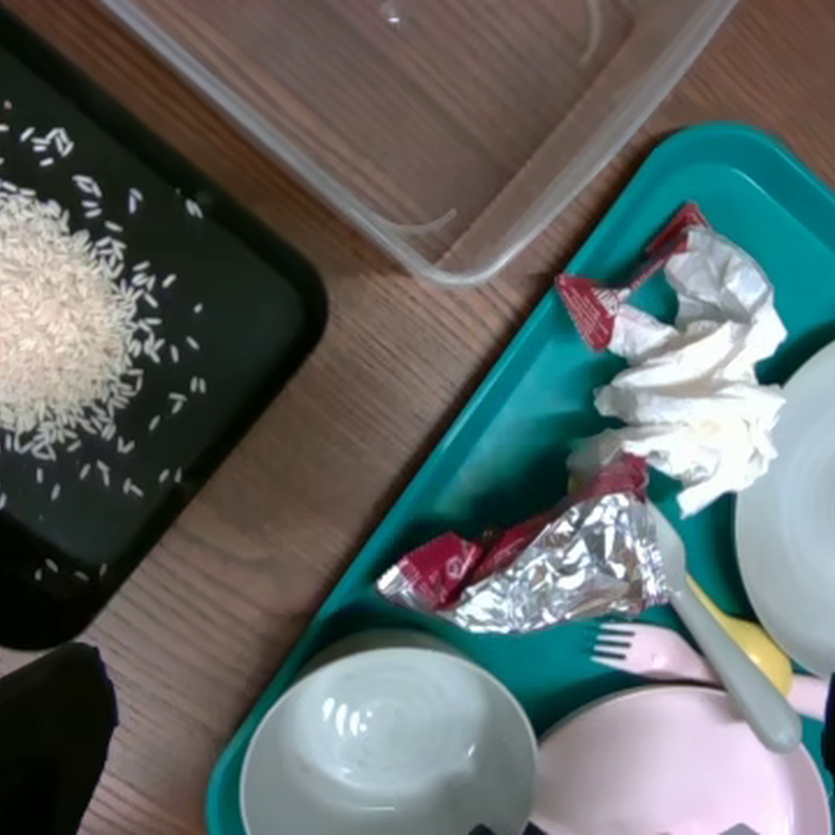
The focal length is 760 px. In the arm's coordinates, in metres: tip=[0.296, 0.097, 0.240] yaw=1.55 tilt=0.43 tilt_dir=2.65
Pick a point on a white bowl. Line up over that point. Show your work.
White bowl: at (393, 741)
Spot straight below the gripper: (356, 451)
Offset right in the picture ≈ 0.016 m
Offset up in the picture ≈ -0.135 m
Picture right, in the arm's axes = (cos(yaw), sin(yaw)) = (cos(1.55), sin(1.55)) = (0.021, 1.000)
Picture up, in the arm's axes = (-sin(yaw), cos(yaw)) = (-1.000, 0.021)
Move = offset right × picture right + offset up × picture up = 0.016 × (0.021, 1.000) + (-0.135) × (-1.000, 0.021) = (0.135, 0.013) m
New position = tip + move = (0.296, 0.097) + (0.135, 0.013) = (0.431, 0.110) m
Length of the move = √(0.135² + 0.013²) = 0.136 m
Lined up before the move (within 0.02 m)? 0.136 ≥ 0.02, so no
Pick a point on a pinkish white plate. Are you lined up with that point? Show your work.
Pinkish white plate: at (657, 766)
Spot straight below the gripper: (356, 451)
Offset right in the picture ≈ 0.147 m
Offset up in the picture ≈ -0.159 m
Picture right, in the arm's axes = (cos(yaw), sin(yaw)) = (cos(1.55), sin(1.55)) = (0.021, 1.000)
Picture up, in the arm's axes = (-sin(yaw), cos(yaw)) = (-1.000, 0.021)
Move = offset right × picture right + offset up × picture up = 0.147 × (0.021, 1.000) + (-0.159) × (-1.000, 0.021) = (0.162, 0.144) m
New position = tip + move = (0.296, 0.097) + (0.162, 0.144) = (0.458, 0.241) m
Length of the move = √(0.162² + 0.144²) = 0.217 m
Lined up (within 0.02 m)? 0.217 ≥ 0.02, so no
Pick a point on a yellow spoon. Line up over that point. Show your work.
Yellow spoon: at (743, 629)
Spot straight below the gripper: (356, 451)
Offset right in the picture ≈ 0.182 m
Offset up in the picture ≈ -0.086 m
Picture right, in the arm's axes = (cos(yaw), sin(yaw)) = (cos(1.55), sin(1.55)) = (0.021, 1.000)
Picture up, in the arm's axes = (-sin(yaw), cos(yaw)) = (-1.000, 0.021)
Move = offset right × picture right + offset up × picture up = 0.182 × (0.021, 1.000) + (-0.086) × (-1.000, 0.021) = (0.090, 0.180) m
New position = tip + move = (0.296, 0.097) + (0.090, 0.180) = (0.386, 0.277) m
Length of the move = √(0.090² + 0.180²) = 0.201 m
Lined up before the move (within 0.02 m)? 0.201 ≥ 0.02, so no
